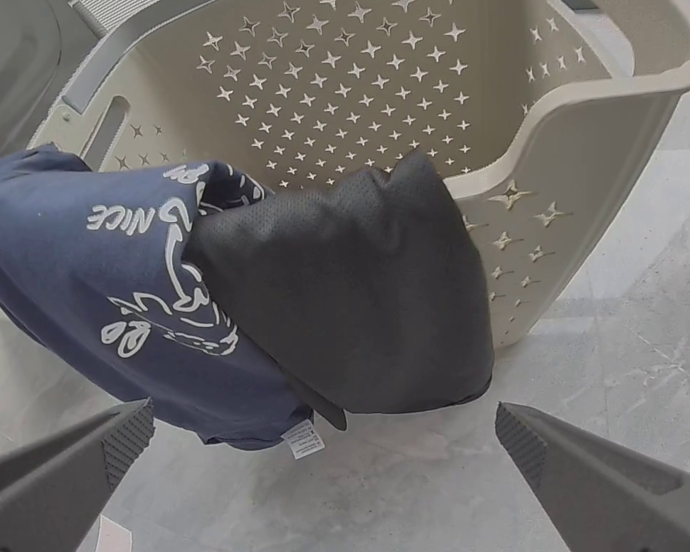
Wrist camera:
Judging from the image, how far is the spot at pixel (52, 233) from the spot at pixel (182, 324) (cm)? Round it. 7 centimetres.
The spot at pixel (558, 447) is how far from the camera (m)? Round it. 0.08 metres.
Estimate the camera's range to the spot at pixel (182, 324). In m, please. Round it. 0.16 metres.
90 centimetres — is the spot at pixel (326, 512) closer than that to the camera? Yes.
